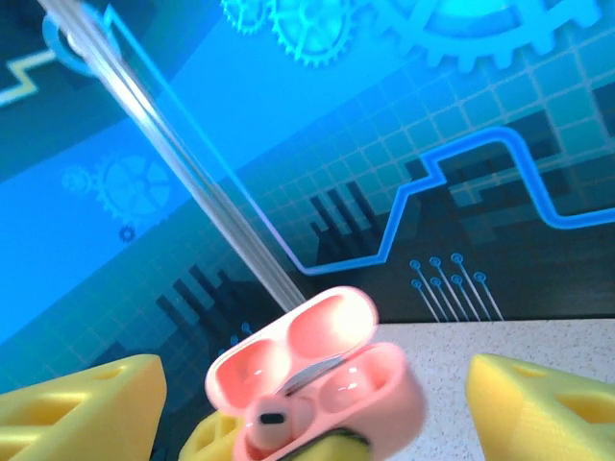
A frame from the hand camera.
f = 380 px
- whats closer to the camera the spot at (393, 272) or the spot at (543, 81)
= spot at (543, 81)
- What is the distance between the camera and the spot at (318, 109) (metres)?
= 0.539
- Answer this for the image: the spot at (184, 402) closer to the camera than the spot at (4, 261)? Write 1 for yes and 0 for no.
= 0
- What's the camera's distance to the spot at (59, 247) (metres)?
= 0.607
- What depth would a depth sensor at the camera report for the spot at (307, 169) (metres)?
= 0.618
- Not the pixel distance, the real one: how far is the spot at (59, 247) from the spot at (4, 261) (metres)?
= 0.073
